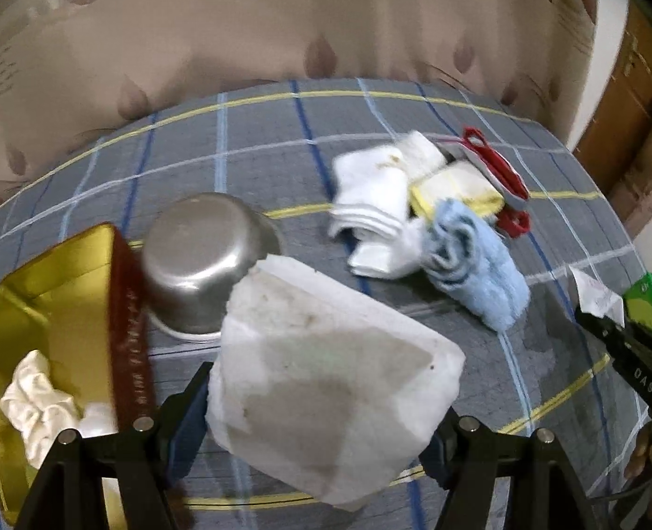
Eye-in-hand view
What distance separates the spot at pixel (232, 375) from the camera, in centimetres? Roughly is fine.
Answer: Close to 8 centimetres.
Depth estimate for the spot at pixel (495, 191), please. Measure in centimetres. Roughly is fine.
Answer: Roughly 20 centimetres from the viewpoint.
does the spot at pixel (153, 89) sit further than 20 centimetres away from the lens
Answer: Yes.
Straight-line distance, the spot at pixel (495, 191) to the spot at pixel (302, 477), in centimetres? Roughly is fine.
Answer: Somewhere around 23 centimetres.
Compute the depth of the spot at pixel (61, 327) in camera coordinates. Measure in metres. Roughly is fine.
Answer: 0.17 metres, roughly.
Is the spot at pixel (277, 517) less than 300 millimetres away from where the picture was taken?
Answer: Yes.
